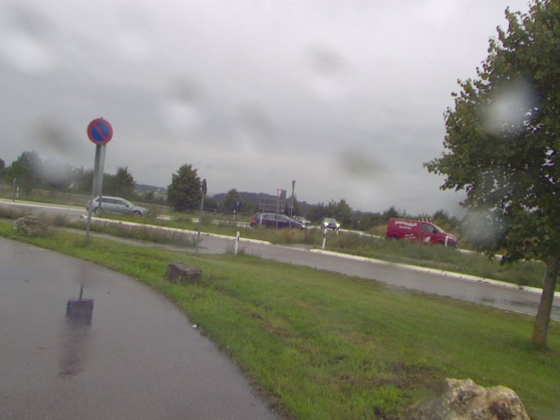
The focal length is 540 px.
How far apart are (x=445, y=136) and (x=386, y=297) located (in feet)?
21.2

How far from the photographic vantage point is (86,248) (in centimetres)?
1196

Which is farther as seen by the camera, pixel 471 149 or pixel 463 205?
pixel 463 205

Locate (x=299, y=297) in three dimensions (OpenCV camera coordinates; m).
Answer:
(0.28, 1.27, 8.15)

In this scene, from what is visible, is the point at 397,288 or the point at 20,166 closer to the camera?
the point at 397,288

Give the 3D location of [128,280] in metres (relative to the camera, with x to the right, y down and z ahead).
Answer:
(-2.42, 1.08, 8.68)

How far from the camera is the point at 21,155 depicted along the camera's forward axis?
53947 mm

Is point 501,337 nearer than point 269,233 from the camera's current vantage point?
Yes

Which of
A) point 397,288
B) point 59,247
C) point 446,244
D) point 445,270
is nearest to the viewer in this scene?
point 59,247

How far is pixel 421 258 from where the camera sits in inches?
1188

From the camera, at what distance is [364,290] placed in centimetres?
1621

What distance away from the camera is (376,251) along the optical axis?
28699 mm

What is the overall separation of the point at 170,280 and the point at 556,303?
6035mm

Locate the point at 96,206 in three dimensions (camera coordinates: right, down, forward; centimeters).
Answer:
(-1406, -20, 4129)

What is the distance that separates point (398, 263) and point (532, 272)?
616cm

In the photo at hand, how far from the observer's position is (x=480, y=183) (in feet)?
28.4

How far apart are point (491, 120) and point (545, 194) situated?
2.04m

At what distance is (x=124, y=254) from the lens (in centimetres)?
1115

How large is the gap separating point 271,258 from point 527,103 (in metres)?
17.2

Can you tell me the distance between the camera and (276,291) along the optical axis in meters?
8.50

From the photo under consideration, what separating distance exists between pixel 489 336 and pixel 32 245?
9051 millimetres

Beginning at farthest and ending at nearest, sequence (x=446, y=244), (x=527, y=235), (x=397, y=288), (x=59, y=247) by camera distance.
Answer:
(x=446, y=244)
(x=397, y=288)
(x=59, y=247)
(x=527, y=235)

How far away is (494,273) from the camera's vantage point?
2327 centimetres
